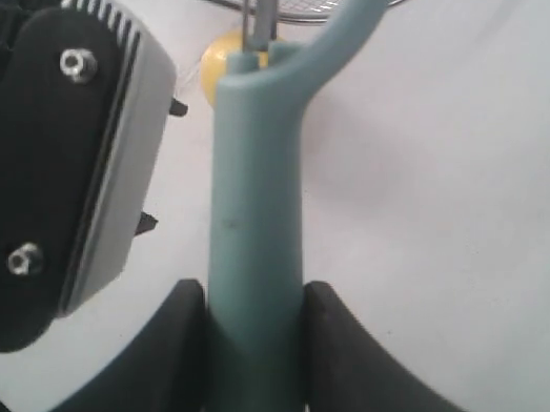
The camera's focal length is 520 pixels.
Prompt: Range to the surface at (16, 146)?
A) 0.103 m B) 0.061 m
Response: A

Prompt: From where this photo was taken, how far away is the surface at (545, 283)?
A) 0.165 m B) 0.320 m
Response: B

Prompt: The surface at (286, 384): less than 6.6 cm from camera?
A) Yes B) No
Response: B

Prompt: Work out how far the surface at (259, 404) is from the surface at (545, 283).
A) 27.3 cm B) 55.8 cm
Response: A

